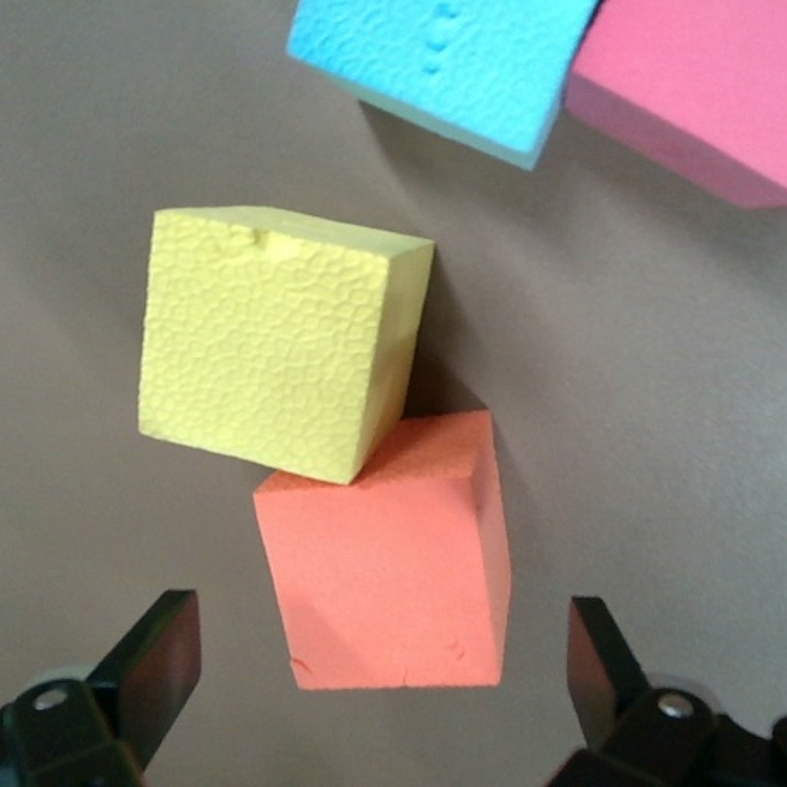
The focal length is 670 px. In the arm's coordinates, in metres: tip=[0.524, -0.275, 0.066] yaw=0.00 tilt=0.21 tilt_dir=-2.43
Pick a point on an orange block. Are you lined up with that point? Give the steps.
Orange block: pixel (384, 557)
Spot straight below the gripper: (396, 601)
Error right in the image ≈ -0.003 m
Error up in the image ≈ 0.013 m
Image right, in the arm's axes = (cos(yaw), sin(yaw)) = (cos(0.00), sin(0.00)) = (1.000, 0.000)
Image up, in the arm's axes = (-sin(yaw), cos(yaw)) = (0.000, 1.000)
Move = error right * image right + error up * image up = -0.003 * (1.000, 0.000) + 0.013 * (0.000, 1.000) = (-0.003, 0.013) m
New position = tip + move = (0.524, -0.275) + (-0.003, 0.013) = (0.521, -0.262) m
Distance to move = sqrt((-0.003)^2 + 0.013^2) = 0.013 m
Lined up (within 0.02 m)? 0.013 < 0.02, so yes
